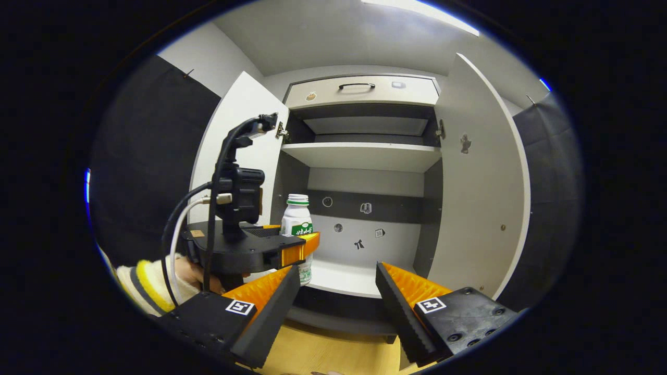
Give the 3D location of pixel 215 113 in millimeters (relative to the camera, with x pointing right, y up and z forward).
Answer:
(-247, 185, 242)

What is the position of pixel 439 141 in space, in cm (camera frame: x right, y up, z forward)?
(29.2, 15.7, 37.7)

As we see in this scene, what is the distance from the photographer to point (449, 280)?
0.210 metres

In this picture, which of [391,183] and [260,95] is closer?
[260,95]

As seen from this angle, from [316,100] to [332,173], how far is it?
13.14 inches

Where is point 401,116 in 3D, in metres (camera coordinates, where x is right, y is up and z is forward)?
(0.227, 0.287, 0.479)

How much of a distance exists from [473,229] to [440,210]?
0.210 metres

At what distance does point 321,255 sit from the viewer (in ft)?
2.120

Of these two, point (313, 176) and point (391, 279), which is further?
point (313, 176)

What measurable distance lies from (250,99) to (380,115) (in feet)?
1.340

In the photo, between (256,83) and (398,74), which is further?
(398,74)

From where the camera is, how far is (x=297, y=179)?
62.1cm

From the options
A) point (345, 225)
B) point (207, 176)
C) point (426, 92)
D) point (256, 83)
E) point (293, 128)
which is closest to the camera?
point (207, 176)

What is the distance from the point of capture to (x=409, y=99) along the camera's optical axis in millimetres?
388

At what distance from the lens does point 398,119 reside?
50.7 cm

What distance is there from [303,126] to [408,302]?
2.238ft

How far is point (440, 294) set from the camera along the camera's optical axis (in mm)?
70

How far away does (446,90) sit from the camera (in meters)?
0.252

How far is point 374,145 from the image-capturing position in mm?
423

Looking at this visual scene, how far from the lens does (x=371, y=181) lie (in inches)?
25.00

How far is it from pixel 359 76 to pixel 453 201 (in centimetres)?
52.7

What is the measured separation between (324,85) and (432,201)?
568mm

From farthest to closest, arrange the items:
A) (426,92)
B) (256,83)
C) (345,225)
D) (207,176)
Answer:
1. (345,225)
2. (426,92)
3. (256,83)
4. (207,176)
